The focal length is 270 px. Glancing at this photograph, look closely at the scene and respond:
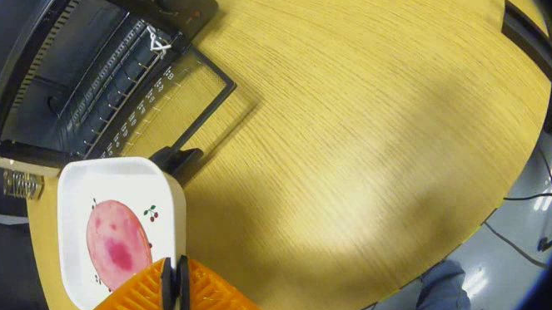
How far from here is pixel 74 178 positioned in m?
0.183

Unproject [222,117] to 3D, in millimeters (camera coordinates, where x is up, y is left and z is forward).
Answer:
(45, 54, 278)

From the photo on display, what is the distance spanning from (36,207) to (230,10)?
2.126 ft

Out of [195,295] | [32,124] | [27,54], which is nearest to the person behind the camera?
[195,295]

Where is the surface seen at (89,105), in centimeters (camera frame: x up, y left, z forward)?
(8.9, 27.2, 33.2)

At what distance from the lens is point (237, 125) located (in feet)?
0.888

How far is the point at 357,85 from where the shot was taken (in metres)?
0.233

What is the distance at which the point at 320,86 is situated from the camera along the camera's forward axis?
9.69 inches

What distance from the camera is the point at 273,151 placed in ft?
0.832

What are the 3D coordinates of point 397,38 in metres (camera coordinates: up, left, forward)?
(0.121, -0.128, 0.221)

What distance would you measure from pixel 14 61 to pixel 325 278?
0.387 m

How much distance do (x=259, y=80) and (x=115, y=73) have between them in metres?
0.215

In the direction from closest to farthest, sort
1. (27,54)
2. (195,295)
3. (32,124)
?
1. (195,295)
2. (27,54)
3. (32,124)

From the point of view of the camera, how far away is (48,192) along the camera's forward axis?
42.4 centimetres

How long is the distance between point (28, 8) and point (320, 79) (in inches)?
27.66

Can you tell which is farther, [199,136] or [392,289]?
[199,136]

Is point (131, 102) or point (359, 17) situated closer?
point (359, 17)

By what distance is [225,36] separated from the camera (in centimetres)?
29.3

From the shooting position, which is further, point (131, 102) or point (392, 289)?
point (131, 102)

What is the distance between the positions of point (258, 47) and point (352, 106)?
12.5 cm

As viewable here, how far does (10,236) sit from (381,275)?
107.9cm

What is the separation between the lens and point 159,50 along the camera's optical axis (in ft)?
0.874

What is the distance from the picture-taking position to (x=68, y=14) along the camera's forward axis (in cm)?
17.1
